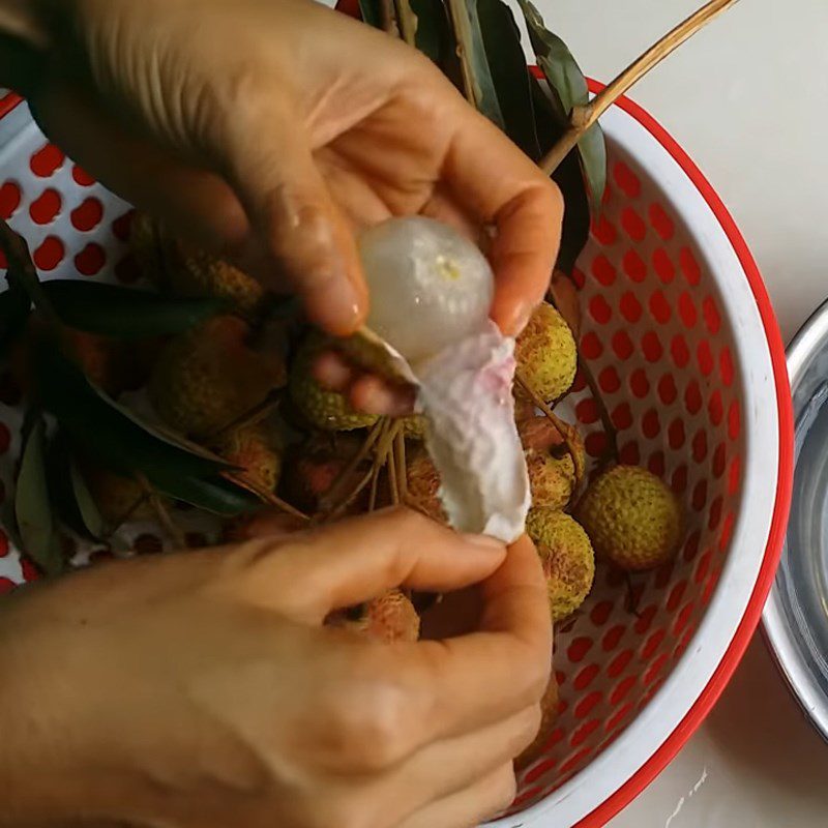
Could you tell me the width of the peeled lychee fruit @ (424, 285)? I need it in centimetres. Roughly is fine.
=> about 3 centimetres
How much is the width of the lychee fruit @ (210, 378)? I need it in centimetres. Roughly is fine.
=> about 3 centimetres
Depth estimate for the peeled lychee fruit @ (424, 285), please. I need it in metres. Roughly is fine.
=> about 0.36 metres
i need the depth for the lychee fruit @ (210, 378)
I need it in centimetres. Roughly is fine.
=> about 45 centimetres
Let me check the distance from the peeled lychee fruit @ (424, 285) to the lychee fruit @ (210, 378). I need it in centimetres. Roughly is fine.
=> about 12 centimetres
